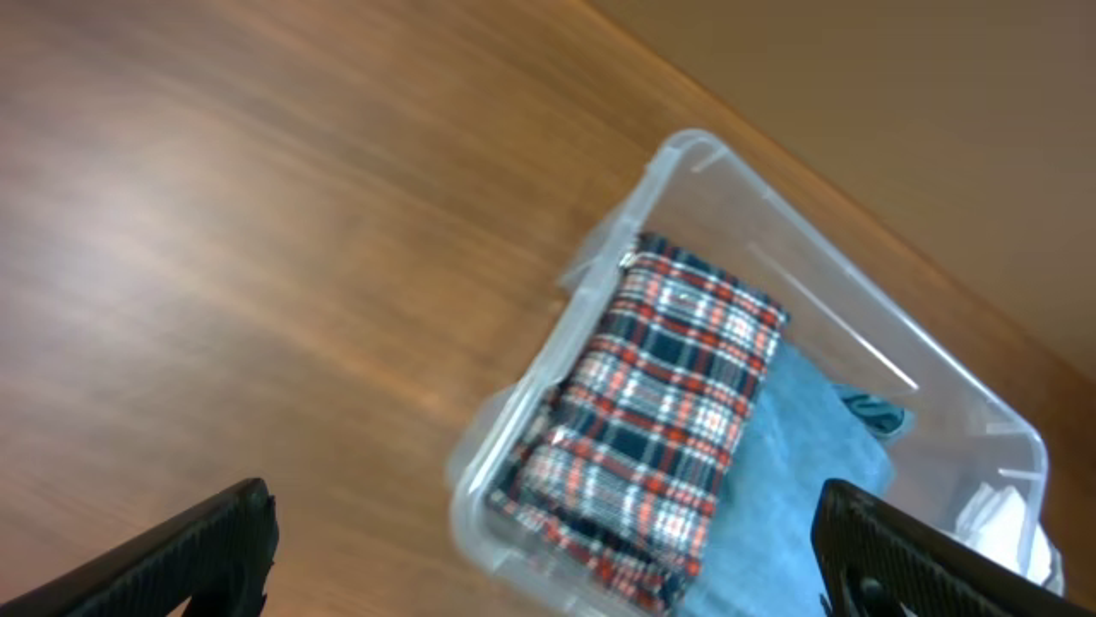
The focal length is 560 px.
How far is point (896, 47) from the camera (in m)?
0.43
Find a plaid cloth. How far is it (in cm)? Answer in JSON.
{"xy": [613, 477], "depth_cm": 35.2}
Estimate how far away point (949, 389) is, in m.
0.41
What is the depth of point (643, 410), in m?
0.37
